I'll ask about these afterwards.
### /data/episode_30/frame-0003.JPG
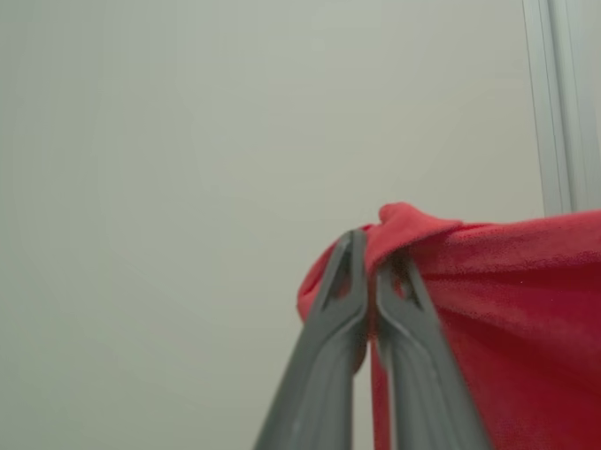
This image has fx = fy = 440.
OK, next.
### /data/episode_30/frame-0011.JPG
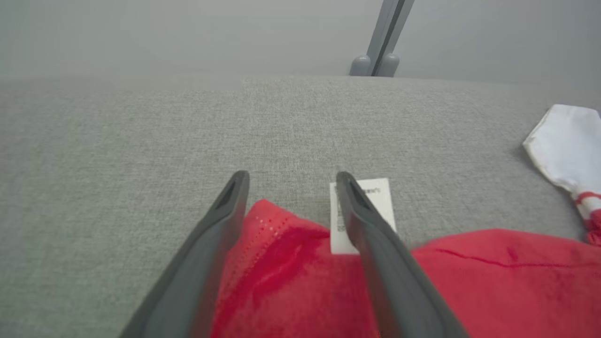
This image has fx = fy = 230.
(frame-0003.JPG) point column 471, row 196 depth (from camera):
17.7 inches.
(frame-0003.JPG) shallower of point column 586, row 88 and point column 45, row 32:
Point column 586, row 88.
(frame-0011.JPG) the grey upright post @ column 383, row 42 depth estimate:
18.3 inches.
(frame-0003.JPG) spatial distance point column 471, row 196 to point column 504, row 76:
5.7 inches.
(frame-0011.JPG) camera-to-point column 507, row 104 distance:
8.2 inches.
